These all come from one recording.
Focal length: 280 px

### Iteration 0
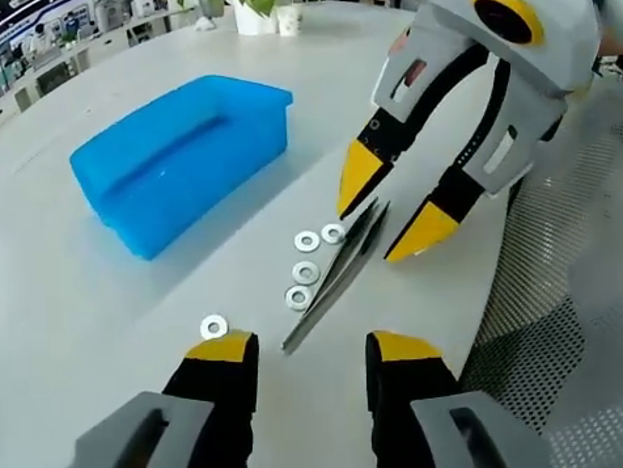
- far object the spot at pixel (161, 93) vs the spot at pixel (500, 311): the spot at pixel (161, 93)

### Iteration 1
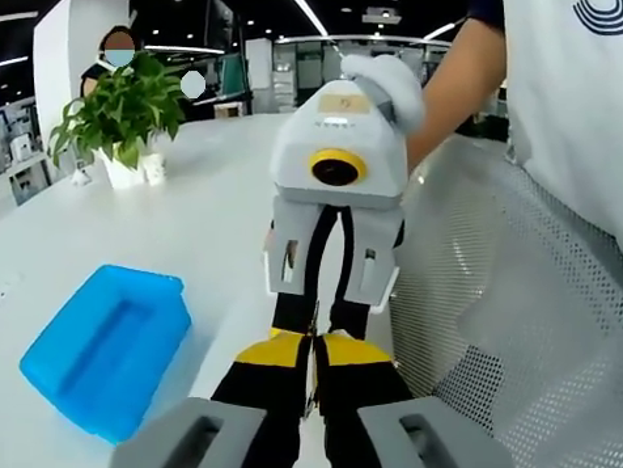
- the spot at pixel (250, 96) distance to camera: 1.750 m
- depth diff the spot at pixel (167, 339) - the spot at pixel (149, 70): -0.293 m
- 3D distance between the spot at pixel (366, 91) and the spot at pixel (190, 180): 0.592 m
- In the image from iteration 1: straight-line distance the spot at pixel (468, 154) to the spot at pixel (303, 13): 5.307 m

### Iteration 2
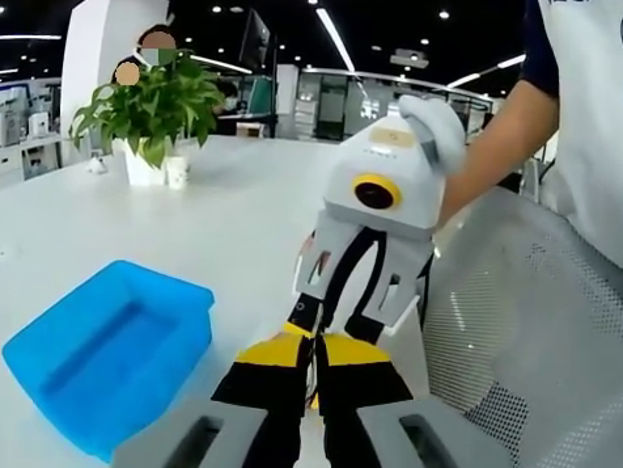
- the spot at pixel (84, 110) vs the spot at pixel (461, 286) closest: the spot at pixel (461, 286)
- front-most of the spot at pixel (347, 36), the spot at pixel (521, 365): the spot at pixel (521, 365)
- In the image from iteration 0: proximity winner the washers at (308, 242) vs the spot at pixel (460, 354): the spot at pixel (460, 354)

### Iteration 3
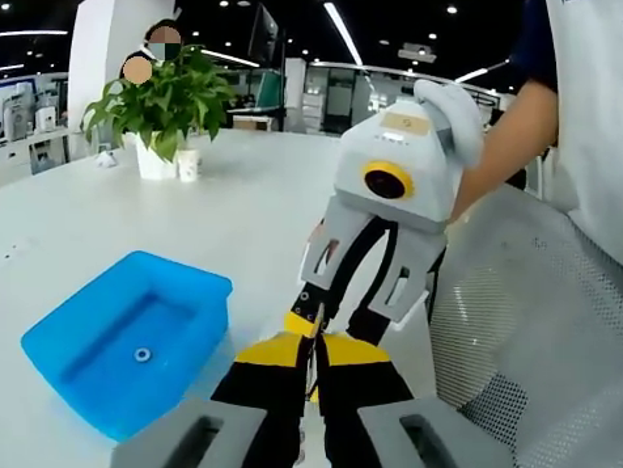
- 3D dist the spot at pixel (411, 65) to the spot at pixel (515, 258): 5.718 m
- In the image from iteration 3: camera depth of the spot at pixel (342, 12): 3.243 m
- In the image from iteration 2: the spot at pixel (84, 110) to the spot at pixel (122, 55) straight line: 2.904 m

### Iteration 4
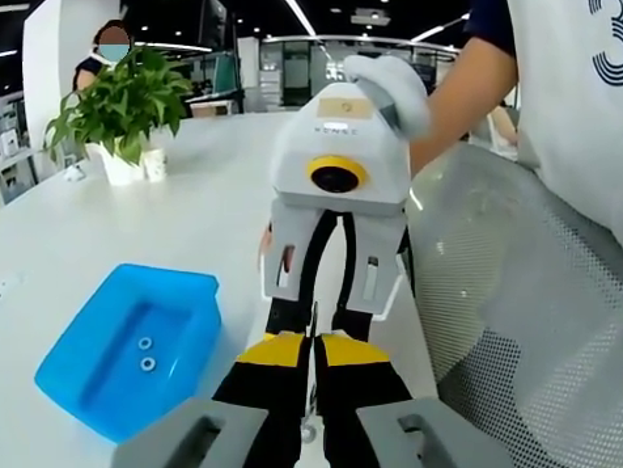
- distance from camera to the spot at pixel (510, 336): 0.201 m
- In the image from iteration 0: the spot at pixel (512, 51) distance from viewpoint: 0.068 m
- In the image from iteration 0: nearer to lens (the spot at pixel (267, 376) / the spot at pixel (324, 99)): the spot at pixel (267, 376)
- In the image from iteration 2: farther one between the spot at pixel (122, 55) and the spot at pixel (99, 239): the spot at pixel (122, 55)
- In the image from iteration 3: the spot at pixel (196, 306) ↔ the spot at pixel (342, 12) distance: 4.607 m
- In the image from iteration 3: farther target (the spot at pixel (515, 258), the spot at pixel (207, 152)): the spot at pixel (207, 152)
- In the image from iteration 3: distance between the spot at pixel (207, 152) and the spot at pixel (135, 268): 0.826 m
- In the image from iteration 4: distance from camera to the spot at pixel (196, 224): 0.421 m
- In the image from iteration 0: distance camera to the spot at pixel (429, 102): 0.119 m
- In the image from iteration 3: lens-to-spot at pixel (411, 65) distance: 4.503 m
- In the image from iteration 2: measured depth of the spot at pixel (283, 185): 0.713 m
